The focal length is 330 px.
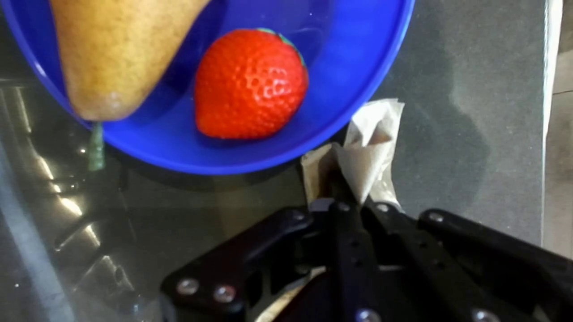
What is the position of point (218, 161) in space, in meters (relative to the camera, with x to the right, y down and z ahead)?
(-0.027, 0.000, 0.129)

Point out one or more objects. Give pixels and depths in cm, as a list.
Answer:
- strawberry (251, 85): 11.4 cm
- blue bowl (179, 156): 12.8 cm
- pear (121, 48): 10.0 cm

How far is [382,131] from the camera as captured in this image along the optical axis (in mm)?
145

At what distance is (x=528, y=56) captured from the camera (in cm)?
15.6

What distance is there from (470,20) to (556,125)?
3.881 ft

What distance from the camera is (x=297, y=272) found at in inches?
4.85

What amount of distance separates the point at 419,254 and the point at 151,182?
0.138 m

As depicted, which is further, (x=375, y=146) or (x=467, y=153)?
(x=467, y=153)

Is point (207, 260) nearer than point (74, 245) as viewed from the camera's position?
Yes

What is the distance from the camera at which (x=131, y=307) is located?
7.66 inches

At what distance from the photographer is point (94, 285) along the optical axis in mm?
191

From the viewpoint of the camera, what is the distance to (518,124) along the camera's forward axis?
16.4 centimetres

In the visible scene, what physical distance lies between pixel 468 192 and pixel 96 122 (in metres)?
0.176

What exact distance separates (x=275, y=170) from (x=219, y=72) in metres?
0.069

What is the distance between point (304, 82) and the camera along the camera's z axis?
127 millimetres

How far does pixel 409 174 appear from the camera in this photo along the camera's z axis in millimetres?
171

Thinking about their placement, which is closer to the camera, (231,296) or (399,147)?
(231,296)

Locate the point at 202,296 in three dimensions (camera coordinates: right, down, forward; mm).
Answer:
(-21, 34, 82)
